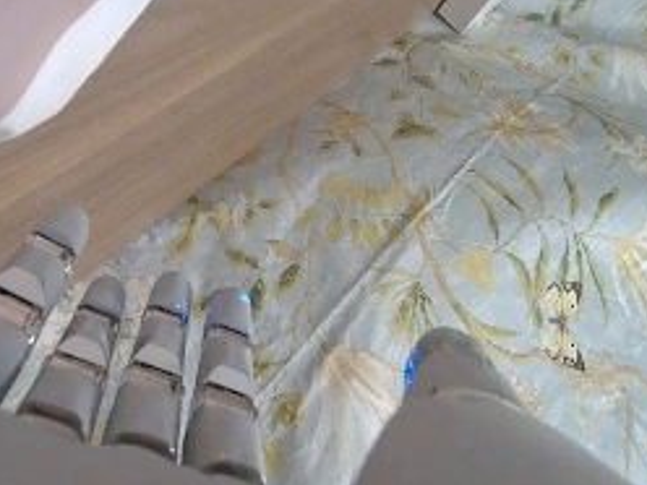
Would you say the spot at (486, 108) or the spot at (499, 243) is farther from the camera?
Depth comparison of the spot at (486, 108) and the spot at (499, 243): the farther is the spot at (486, 108).
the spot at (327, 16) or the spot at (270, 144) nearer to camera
Between the spot at (327, 16) and the spot at (270, 144), the lens is nearest to the spot at (327, 16).
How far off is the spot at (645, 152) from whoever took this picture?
The range from the camera to the spot at (645, 152) is 75.3 centimetres.
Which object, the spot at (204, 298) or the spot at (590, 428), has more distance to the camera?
Comparing the spot at (590, 428) and the spot at (204, 298), the more distant object is the spot at (590, 428).
